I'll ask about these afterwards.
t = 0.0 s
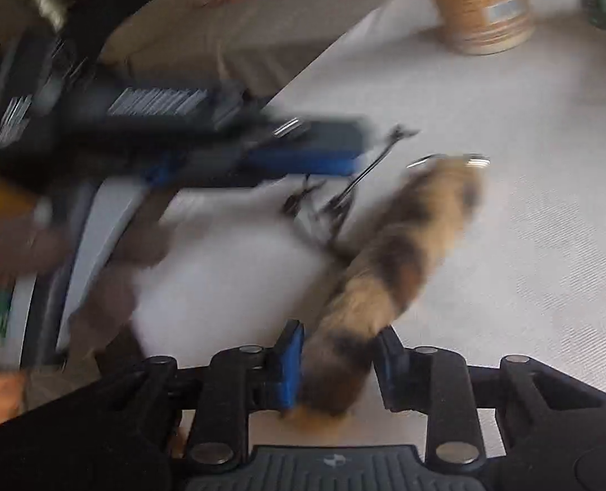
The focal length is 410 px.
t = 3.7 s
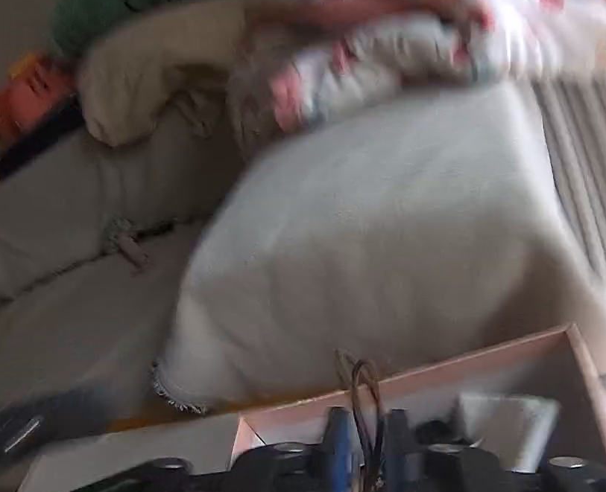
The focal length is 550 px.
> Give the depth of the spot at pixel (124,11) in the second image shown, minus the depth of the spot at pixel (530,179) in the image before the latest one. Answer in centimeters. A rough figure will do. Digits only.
73
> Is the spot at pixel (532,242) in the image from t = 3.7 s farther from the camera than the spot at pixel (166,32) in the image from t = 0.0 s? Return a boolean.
False
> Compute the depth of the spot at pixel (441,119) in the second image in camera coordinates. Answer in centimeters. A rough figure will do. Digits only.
38
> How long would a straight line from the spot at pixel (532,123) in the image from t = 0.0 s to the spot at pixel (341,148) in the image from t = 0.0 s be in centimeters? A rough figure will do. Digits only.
12
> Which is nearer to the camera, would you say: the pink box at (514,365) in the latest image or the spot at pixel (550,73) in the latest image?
pink box at (514,365) in the latest image
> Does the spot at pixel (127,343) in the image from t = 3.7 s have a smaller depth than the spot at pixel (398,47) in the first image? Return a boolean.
False
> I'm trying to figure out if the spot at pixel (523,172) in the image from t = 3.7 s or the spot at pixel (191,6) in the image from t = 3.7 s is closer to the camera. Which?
spot at pixel (523,172) in the image from t = 3.7 s
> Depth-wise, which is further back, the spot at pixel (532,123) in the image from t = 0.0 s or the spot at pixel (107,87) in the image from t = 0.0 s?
spot at pixel (532,123) in the image from t = 0.0 s
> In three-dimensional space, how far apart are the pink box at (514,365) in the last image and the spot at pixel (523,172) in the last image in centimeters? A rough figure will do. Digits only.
11
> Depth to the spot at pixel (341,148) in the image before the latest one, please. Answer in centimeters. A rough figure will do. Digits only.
18
